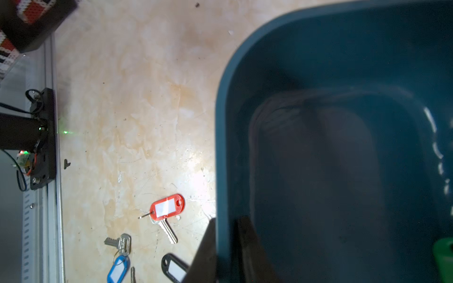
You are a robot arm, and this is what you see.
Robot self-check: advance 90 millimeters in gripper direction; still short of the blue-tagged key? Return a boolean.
false
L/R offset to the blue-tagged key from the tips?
150 millimeters to the left
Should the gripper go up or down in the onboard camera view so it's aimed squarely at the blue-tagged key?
down
